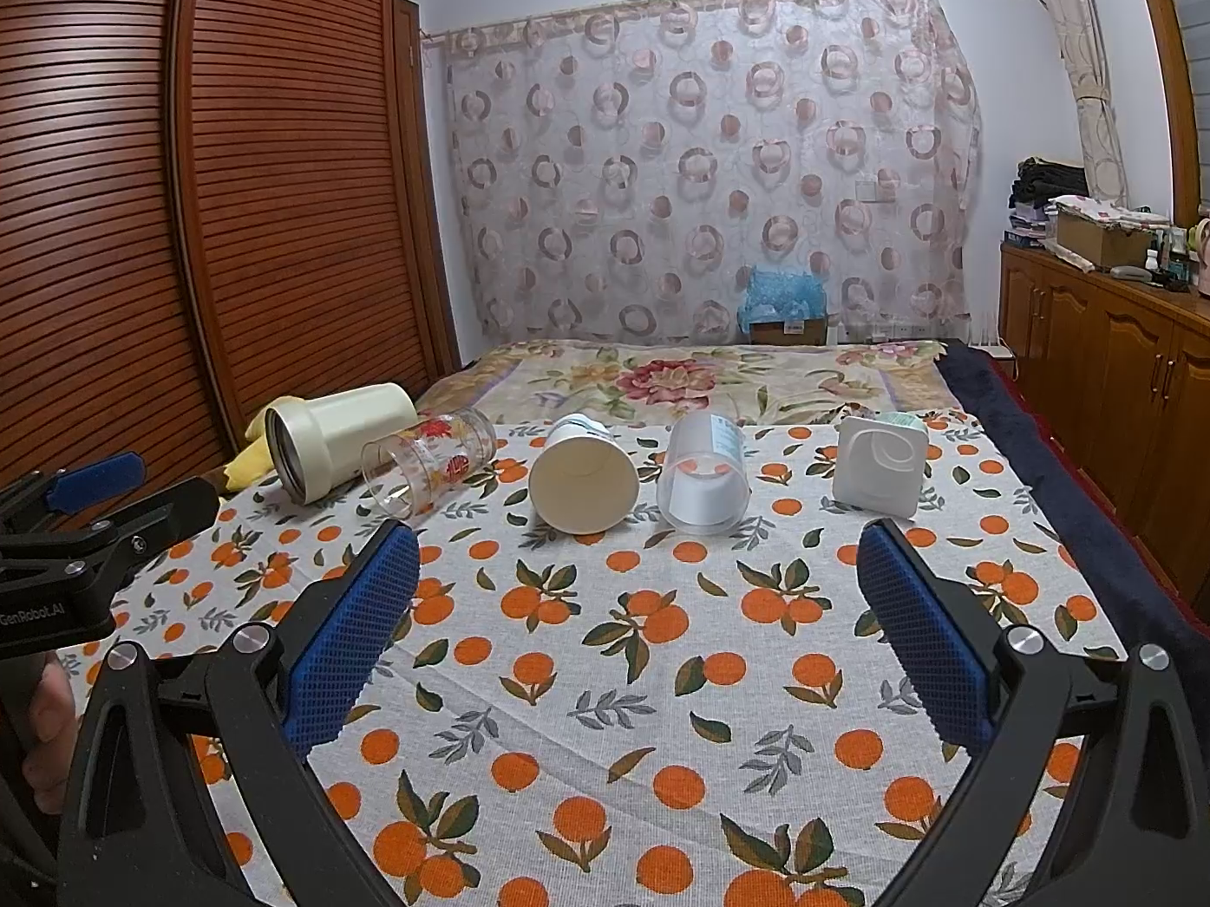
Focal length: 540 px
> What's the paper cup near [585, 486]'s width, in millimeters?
Maybe 71 millimeters.
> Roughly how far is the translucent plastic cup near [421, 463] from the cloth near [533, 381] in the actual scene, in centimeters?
Roughly 102.9 centimeters.
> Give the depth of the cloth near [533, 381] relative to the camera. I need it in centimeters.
Looks like 138.9 centimeters.
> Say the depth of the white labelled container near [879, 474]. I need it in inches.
Somewhere near 12.7 inches.
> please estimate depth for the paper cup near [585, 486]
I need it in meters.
The camera is 0.338 meters from the paper cup near [585, 486].
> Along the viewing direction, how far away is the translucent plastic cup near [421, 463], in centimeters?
It's roughly 36.7 centimeters from the lens.
